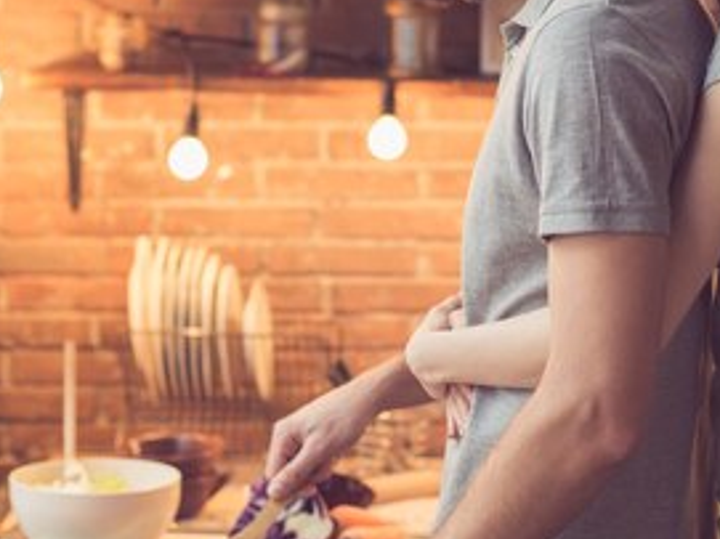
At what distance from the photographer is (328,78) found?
3.59 metres

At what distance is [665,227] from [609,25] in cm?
20

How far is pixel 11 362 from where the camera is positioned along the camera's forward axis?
12.8 feet

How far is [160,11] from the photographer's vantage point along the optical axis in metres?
3.84

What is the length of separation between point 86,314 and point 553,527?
7.00ft

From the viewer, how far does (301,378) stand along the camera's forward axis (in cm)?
384

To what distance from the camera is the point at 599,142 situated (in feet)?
5.97

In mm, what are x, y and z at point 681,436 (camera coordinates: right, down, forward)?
(315, 165, 2011)

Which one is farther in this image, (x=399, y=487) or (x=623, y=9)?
(x=399, y=487)

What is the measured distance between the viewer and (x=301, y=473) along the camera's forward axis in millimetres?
2331

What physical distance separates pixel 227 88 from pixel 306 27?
0.60 ft

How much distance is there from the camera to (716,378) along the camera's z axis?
79.6 inches

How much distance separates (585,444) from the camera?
183 centimetres

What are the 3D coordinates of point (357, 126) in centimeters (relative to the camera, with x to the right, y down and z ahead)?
(0, -27, 384)

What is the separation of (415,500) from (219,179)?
771mm

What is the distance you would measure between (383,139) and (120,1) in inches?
24.9

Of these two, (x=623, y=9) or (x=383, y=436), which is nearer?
(x=623, y=9)

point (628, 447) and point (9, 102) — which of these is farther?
point (9, 102)

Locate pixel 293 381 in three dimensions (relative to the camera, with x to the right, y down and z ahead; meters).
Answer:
(-0.12, 0.21, 3.84)

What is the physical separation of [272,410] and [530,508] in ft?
6.46

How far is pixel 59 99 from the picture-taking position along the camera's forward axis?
3.84 m
